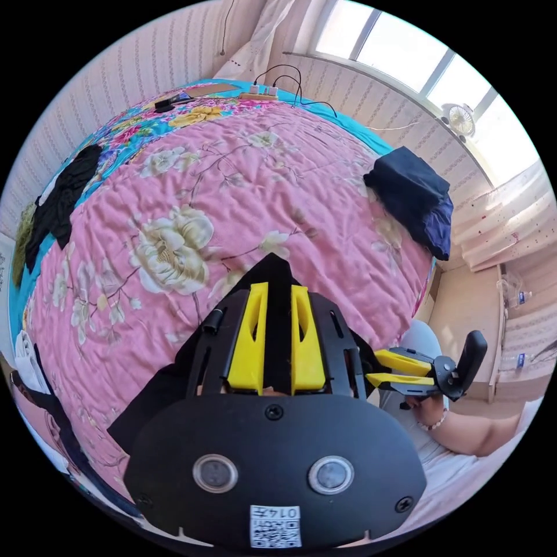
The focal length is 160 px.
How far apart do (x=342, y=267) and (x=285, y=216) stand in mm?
129

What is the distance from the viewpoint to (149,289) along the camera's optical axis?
209 mm

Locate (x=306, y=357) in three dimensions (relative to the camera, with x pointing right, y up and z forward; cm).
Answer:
(1.2, -3.4, 7.0)

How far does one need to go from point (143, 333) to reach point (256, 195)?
0.994 feet

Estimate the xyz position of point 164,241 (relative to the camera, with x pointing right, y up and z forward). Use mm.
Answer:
(-198, 70, 229)

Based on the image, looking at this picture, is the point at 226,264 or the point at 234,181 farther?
the point at 234,181

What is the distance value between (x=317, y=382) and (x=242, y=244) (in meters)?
0.219

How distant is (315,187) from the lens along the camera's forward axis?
0.999 feet

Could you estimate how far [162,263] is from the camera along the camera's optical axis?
0.729ft

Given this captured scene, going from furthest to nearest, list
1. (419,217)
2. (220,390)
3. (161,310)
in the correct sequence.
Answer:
(419,217) → (161,310) → (220,390)

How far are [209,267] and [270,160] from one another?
0.916 feet

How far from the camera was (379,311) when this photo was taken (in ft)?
0.823

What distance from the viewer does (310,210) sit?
0.278m

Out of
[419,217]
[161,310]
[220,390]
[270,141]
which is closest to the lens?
[220,390]

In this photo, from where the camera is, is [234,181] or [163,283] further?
[234,181]

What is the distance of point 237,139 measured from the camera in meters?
0.308

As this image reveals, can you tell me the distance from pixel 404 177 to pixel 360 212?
138mm

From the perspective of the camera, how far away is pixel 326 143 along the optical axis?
0.379 metres

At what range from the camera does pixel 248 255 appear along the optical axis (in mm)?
236

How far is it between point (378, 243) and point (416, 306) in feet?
0.598

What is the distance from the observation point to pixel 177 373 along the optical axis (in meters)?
0.182

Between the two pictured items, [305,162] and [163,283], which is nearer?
[163,283]

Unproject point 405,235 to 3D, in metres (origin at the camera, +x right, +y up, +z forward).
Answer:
(0.299, 0.114, 0.317)
